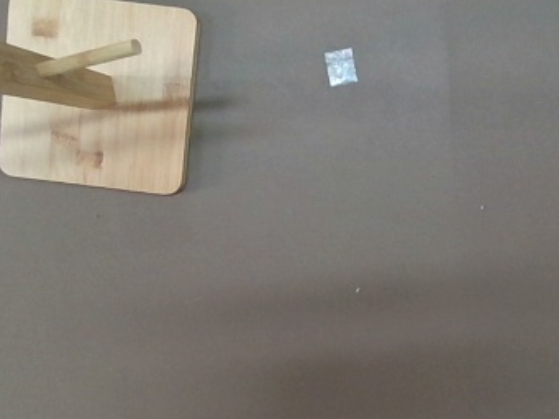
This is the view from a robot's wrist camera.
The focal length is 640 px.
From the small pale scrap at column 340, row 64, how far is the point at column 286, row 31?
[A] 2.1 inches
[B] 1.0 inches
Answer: [A] 2.1 inches
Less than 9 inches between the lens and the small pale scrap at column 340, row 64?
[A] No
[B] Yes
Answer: [A] No
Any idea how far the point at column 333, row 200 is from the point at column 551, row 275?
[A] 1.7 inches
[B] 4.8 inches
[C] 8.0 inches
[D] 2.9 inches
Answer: [C] 8.0 inches
